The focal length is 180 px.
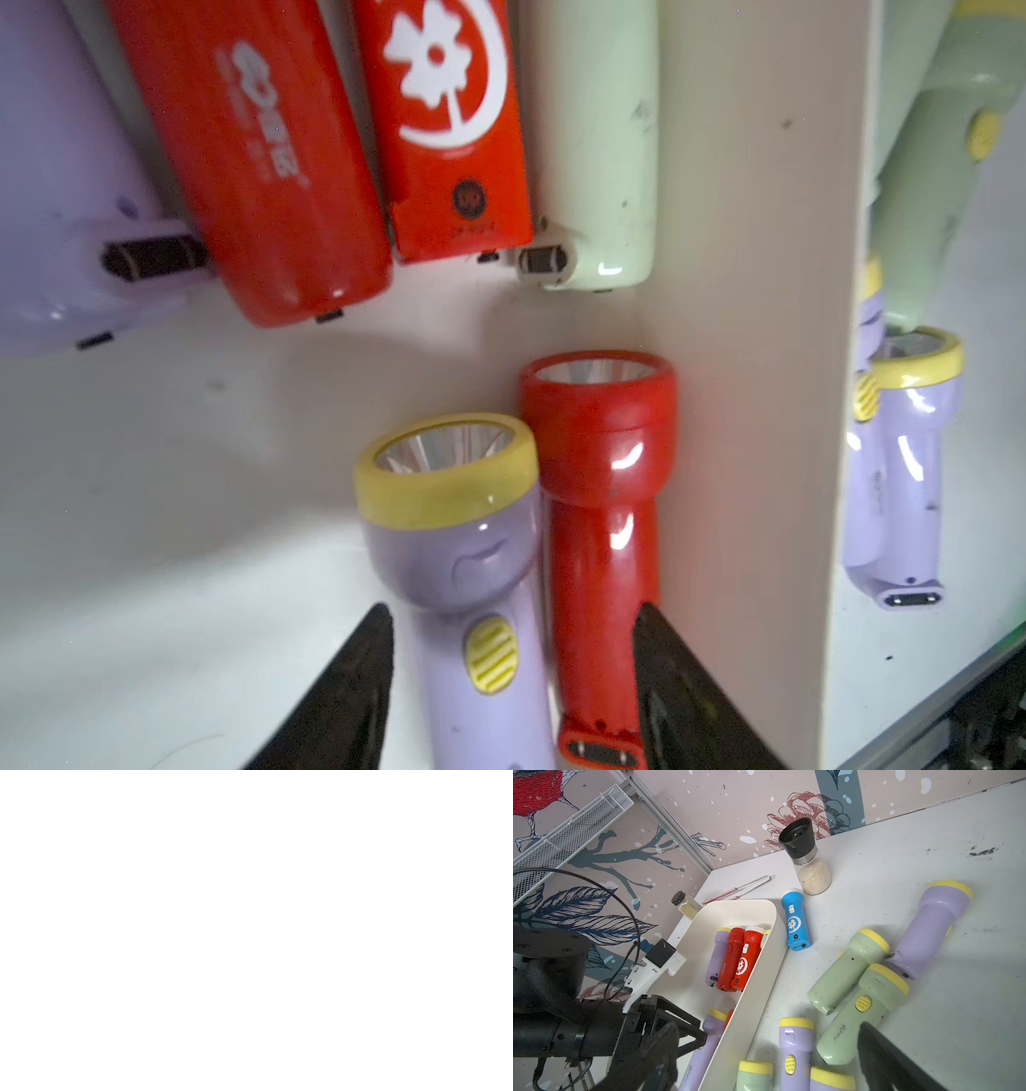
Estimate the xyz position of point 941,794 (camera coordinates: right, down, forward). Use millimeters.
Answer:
(350, -250, 361)

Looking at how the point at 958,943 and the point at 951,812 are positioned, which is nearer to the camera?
the point at 958,943

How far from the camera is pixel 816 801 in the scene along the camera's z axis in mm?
463

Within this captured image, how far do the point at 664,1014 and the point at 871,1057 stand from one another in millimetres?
234

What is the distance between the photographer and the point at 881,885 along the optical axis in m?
0.318

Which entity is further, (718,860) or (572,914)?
(718,860)

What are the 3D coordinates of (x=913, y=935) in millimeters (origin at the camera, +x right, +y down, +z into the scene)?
(176, 8, 219)

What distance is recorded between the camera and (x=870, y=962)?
231 mm

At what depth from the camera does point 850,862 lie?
0.385 metres

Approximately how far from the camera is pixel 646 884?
651 mm

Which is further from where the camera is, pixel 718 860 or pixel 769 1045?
pixel 718 860

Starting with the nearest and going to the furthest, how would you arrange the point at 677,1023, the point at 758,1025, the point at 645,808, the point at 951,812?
the point at 677,1023
the point at 758,1025
the point at 951,812
the point at 645,808

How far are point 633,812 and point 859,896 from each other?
75.6 centimetres

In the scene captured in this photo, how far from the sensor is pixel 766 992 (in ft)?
0.960

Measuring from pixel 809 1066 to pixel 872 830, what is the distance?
444 mm

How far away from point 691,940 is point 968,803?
0.601 metres

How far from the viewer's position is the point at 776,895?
0.456 metres

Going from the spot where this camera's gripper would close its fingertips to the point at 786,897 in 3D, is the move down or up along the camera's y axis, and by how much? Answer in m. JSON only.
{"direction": "up", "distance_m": 0.109}

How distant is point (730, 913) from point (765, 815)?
12.38 inches

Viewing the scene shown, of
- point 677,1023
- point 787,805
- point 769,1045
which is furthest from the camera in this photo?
point 787,805

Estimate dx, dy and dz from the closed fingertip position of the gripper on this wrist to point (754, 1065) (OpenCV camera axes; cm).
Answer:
(-1.8, 10.8, 13.0)

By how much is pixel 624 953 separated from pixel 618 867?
26.7 centimetres

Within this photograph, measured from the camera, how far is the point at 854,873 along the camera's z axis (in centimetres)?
36.3

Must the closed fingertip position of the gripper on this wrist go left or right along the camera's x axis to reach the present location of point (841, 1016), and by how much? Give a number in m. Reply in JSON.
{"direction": "right", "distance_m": 0.085}

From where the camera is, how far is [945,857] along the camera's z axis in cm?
28.5

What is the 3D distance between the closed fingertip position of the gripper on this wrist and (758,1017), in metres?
0.204

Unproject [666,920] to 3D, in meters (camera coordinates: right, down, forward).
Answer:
(-0.397, -0.032, 0.707)
